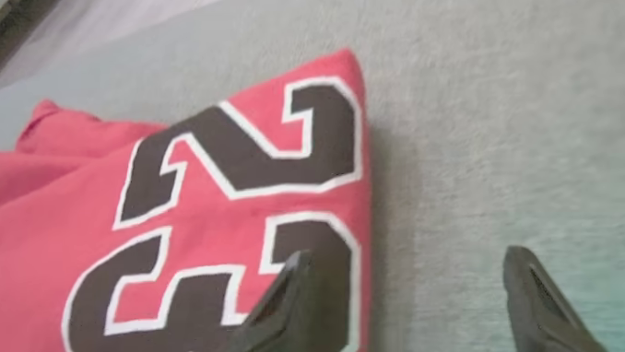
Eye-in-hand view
Find the garment. Give the pixel, then the depth in centimetres. It may not be in the frame, in which case answer "None".
Answer: (x=89, y=292), 12.8 cm
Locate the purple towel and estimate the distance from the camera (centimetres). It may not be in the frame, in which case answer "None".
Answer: None
